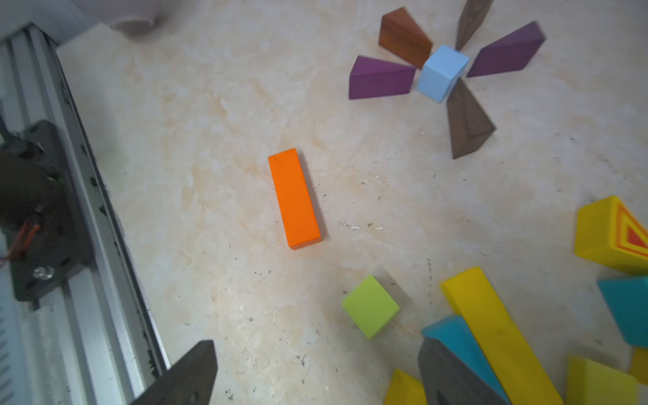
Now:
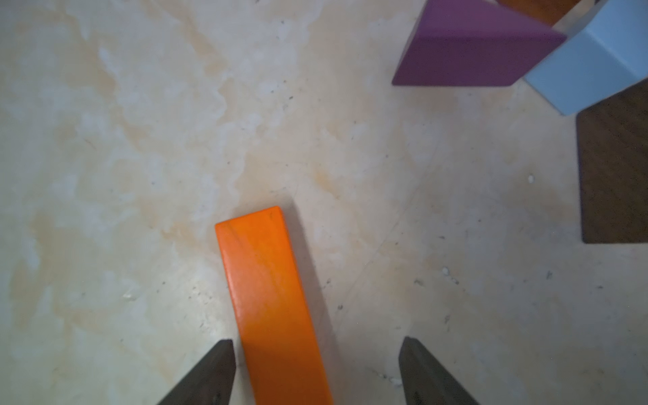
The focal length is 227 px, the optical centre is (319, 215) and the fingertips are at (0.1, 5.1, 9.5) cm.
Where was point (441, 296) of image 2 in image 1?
[375, 188]
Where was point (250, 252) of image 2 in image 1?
[282, 167]
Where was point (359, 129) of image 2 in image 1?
[333, 119]
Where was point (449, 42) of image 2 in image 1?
[365, 77]
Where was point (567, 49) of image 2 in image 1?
[422, 73]
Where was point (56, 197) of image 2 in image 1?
[201, 157]
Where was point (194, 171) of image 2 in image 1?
[258, 143]
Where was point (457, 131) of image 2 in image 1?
[382, 115]
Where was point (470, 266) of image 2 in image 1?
[390, 174]
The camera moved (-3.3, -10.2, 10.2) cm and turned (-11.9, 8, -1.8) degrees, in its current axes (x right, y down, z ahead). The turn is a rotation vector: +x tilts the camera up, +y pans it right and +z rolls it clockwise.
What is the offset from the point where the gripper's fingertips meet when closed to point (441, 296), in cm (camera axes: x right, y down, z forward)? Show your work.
Match in image 1: (375, 188)
Lens distortion: small
With the camera's turn undone = (375, 188) rotated by (11.9, -8, 1.8) degrees = (346, 141)
Disparity in y = 141 − 296 = -155 px
Pixels from centre = 141 − 215 = -74 px
Depth = (focal length × move down − pixels from centre × move ahead) / disparity = (227 × (-10.2) − (-74) × 10.2) / (-155) = (-2315.4 − (-754.8)) / (-155) = -1560.6 / (-155) = 10.1 cm
Right of the camera ≈ 5.4 cm
Down from the camera ≈ 3.3 cm
From the fingertips = (right, down, depth) − fingertips = (5.4, 3.3, 10.1) − (0.1, 5.1, 9.5) = (5.3, -1.8, 0.6) cm
Would the fingertips close on that exact spot? no
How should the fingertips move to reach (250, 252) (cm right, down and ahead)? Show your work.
Match in image 1: (282, 167)
Lens distortion: small
With the camera's turn undone = (282, 167) rotated by (11.9, -8, 1.8) degrees = (247, 110)
Disparity in y = 110 − 252 = -142 px
Pixels from centre = 110 − 215 = -105 px
Depth = (focal length × move down − pixels from centre × move ahead) / disparity = (227 × (-10.2) − (-105) × 10.2) / (-142) = (-2315.4 − (-1071)) / (-142) = -1244.4 / (-142) = 8.8 cm
Right of the camera = (x − centre x) × depth / focal length = (250 − 319) × 8.8 / 227 = -2.7 cm
Down from the camera = (y − centre y) × depth / focal length = (252 − 215) × 8.8 / 227 = 1.4 cm
From the fingertips = (right, down, depth) − fingertips = (-2.7, 1.4, 8.8) − (0.1, 5.1, 9.5) = (-2.8, -3.7, -0.7) cm
Would the fingertips close on that exact spot? no
